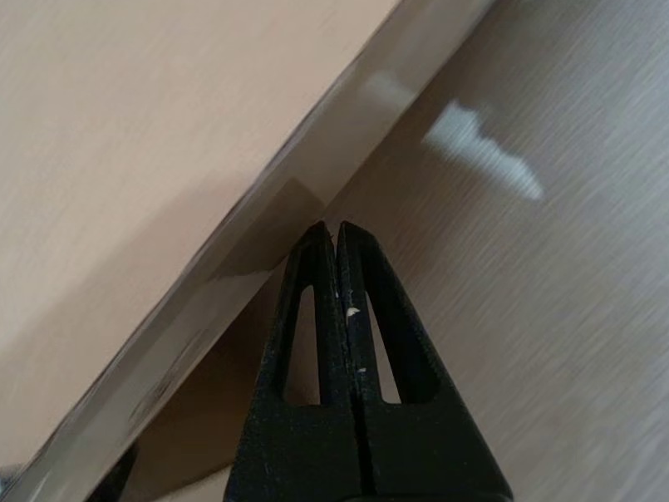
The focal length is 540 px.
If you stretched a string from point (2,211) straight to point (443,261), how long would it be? 13.2cm.
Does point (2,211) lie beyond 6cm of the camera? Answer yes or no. Yes.
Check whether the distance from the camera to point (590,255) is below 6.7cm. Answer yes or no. No.
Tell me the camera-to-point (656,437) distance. 15.2cm.
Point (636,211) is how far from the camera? 15.6cm.
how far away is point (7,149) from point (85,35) 3.6cm.
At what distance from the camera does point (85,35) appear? 12.4cm.
